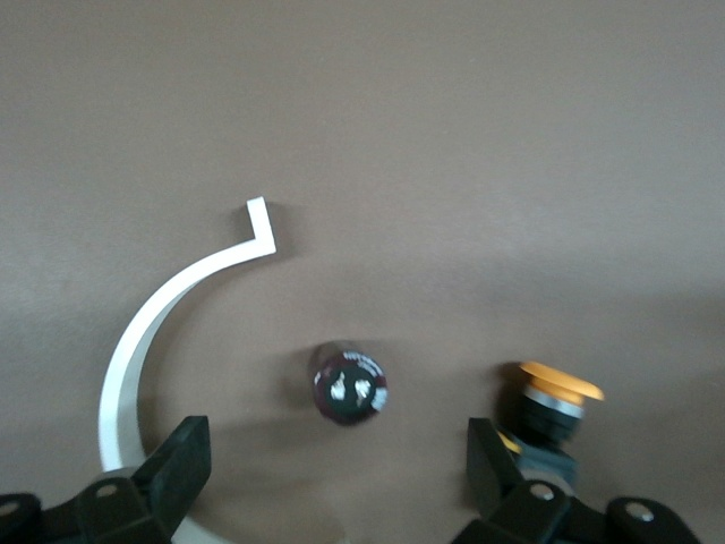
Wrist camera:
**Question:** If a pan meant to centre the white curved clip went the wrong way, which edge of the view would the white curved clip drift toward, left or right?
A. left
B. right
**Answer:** A.

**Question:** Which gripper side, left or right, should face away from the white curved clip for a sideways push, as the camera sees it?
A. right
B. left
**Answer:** A.

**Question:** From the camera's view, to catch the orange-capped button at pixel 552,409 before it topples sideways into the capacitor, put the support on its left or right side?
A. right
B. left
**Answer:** B.

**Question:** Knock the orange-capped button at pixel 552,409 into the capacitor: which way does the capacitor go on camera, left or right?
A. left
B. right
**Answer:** A.

